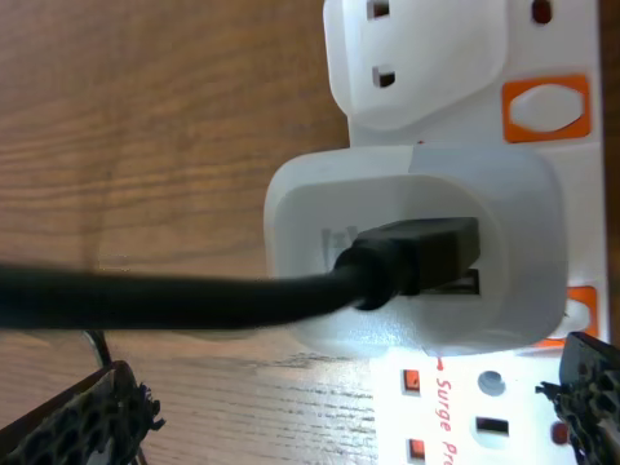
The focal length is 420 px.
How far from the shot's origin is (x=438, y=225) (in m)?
0.069

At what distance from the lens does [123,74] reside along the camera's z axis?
194 mm

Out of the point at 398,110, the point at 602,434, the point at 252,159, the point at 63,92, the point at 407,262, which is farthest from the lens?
the point at 63,92

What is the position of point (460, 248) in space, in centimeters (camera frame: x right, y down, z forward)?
(2.3, 0.2, 6.3)

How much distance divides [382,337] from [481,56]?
0.235ft

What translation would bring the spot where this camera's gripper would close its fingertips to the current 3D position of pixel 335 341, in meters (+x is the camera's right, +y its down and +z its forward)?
(0.001, -0.009, 0.003)

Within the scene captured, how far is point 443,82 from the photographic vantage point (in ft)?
0.341

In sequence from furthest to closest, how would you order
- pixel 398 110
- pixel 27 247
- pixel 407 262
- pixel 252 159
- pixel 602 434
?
pixel 27 247 → pixel 252 159 → pixel 398 110 → pixel 602 434 → pixel 407 262

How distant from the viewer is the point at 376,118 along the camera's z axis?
0.369 feet

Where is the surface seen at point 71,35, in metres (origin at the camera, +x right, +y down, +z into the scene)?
(-0.114, -0.094, 0.205)

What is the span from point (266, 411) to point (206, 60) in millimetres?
150

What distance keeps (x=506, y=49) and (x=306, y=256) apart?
0.069 metres

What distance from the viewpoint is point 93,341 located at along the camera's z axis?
0.222m

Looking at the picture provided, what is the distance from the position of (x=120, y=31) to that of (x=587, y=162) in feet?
0.636

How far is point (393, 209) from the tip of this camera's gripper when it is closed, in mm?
42

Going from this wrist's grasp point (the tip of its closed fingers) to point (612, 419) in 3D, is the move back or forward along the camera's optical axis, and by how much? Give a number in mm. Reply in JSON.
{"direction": "back", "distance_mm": 22}

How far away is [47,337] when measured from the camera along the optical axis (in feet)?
0.787

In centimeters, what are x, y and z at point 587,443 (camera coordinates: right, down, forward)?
(5.6, 4.3, 8.1)

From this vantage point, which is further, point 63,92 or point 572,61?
point 63,92

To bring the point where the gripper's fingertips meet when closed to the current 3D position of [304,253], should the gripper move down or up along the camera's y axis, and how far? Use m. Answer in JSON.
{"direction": "up", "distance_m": 0.030}

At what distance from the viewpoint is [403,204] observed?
0.084 metres

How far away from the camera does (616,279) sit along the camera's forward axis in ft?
0.394

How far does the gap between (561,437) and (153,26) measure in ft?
0.698

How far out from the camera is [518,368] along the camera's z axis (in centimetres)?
11.2

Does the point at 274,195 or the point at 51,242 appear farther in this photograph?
the point at 51,242

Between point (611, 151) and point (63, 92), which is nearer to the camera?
point (611, 151)
